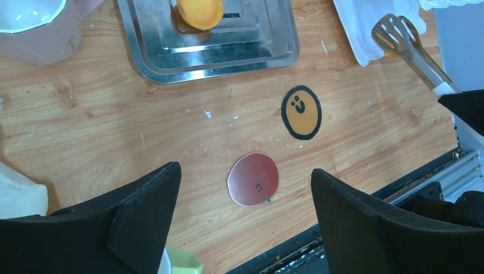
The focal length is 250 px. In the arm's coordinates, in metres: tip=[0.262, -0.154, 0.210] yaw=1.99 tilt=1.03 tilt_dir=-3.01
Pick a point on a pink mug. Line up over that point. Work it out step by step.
Pink mug: pixel (49, 44)
Going straight down, the gripper lands at: (183, 165)
Error right in the image ≈ -0.134 m
Error up in the image ≈ 0.102 m
Image right, in the arm's axes = (cos(yaw), sin(yaw)) = (cos(1.99), sin(1.99)) = (-0.407, 0.913)
Image up, in the arm's axes = (-sin(yaw), cos(yaw)) = (-0.913, -0.407)
Move = error right × image right + error up × image up = -0.134 × (-0.407, 0.913) + 0.102 × (-0.913, -0.407) = (-0.039, -0.164) m
New position = tip + move = (0.262, -0.154) + (-0.039, -0.164) = (0.223, -0.318) m
Distance to move = √((-0.039)² + (-0.164)²) = 0.169 m
Lined up already (within 0.02 m)? 0.169 ≥ 0.02, so no
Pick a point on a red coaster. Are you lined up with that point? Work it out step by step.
Red coaster: pixel (253, 180)
Going straight down, the gripper lands at: (183, 165)
Error right in the image ≈ 0.105 m
Error up in the image ≈ -0.020 m
Image right, in the arm's axes = (cos(yaw), sin(yaw)) = (cos(1.99), sin(1.99)) = (-0.407, 0.913)
Image up, in the arm's axes = (-sin(yaw), cos(yaw)) = (-0.913, -0.407)
Move = error right × image right + error up × image up = 0.105 × (-0.407, 0.913) + (-0.020) × (-0.913, -0.407) = (-0.024, 0.104) m
New position = tip + move = (0.262, -0.154) + (-0.024, 0.104) = (0.238, -0.050) m
Distance to move = √((-0.024)² + 0.104²) = 0.107 m
Lined up (within 0.02 m)? 0.107 ≥ 0.02, so no
